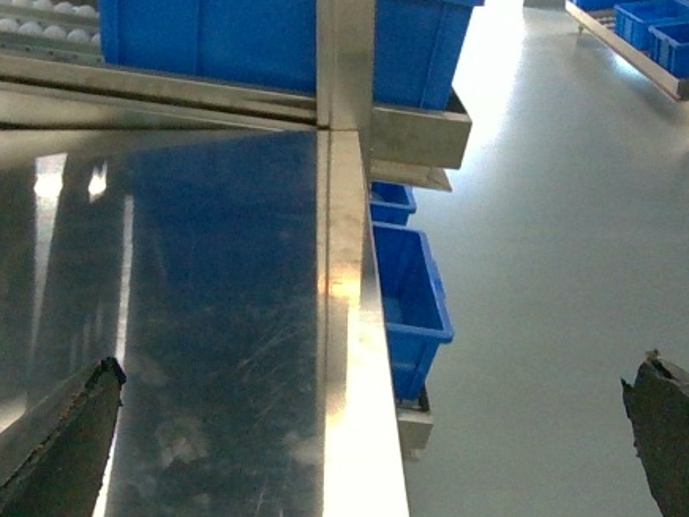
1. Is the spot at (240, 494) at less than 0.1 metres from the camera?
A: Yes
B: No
B: No
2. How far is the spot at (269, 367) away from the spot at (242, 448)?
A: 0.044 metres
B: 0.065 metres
B: 0.065 metres
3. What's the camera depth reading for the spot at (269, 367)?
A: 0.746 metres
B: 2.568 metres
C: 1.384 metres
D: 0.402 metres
D: 0.402 metres
